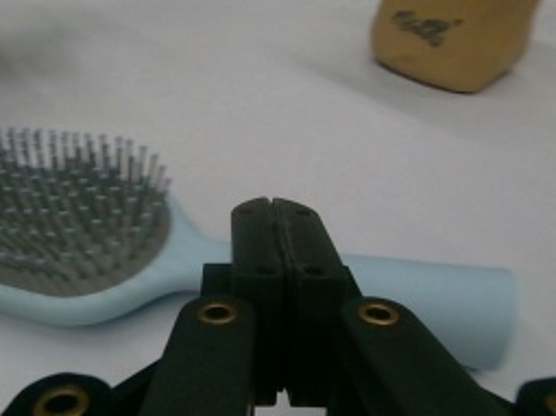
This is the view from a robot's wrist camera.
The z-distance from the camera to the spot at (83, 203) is 15.9 cm.
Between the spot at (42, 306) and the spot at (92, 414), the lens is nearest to the spot at (92, 414).
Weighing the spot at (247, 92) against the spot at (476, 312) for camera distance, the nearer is the spot at (476, 312).
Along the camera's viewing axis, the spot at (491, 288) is 14.7 cm out.
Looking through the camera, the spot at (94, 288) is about 15.1 cm away.
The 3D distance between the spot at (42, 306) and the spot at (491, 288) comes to 14.2 cm.
